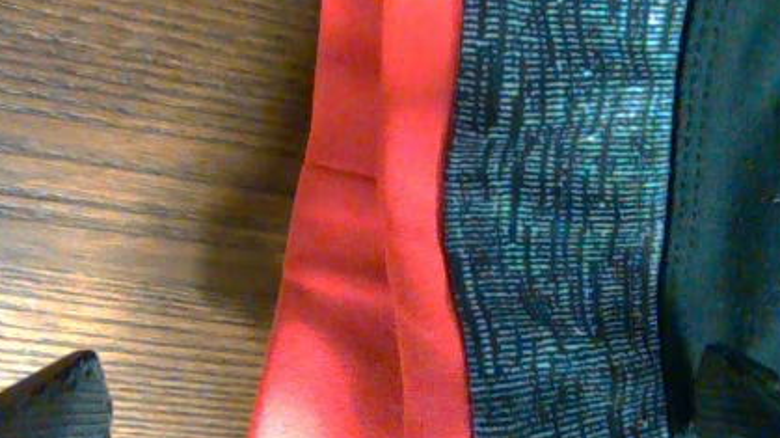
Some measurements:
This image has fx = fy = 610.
- How would the gripper need to translate, in its own coordinates, for its tips to touch the grey waistband seen at [572, 166]?
- right 3.1 centimeters / up 2.4 centimeters / forward 2.9 centimeters
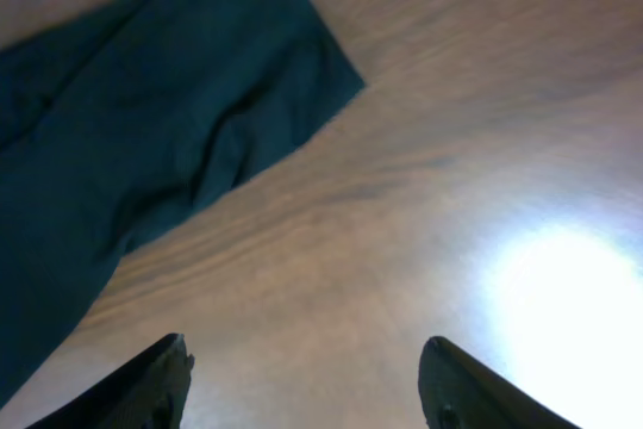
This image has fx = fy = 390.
- How would the gripper need to translate, in its own coordinates, for its tips to touch the cuff?
- left 1.4 centimeters / up 4.9 centimeters / forward 20.7 centimeters
